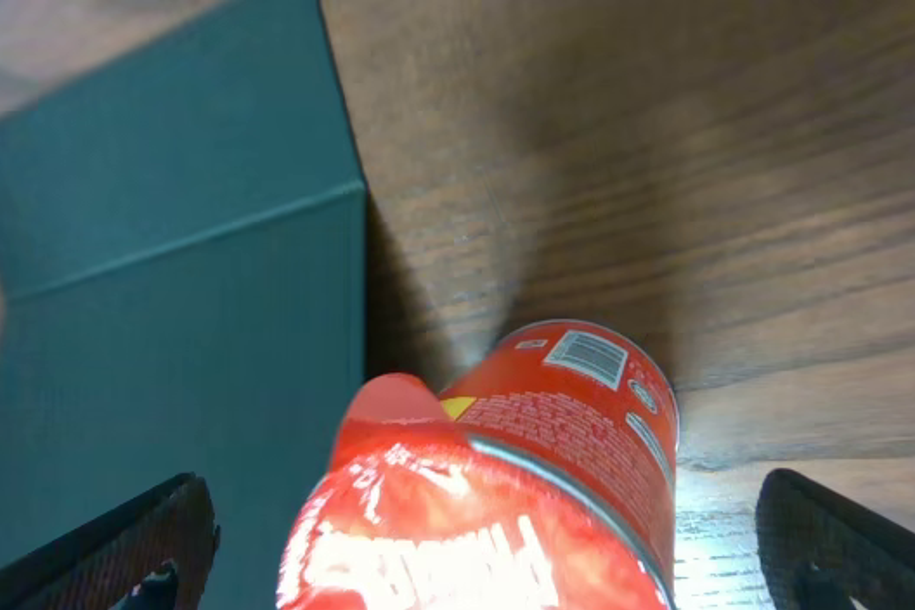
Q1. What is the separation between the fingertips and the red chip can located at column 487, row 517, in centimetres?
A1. About 0.6 cm

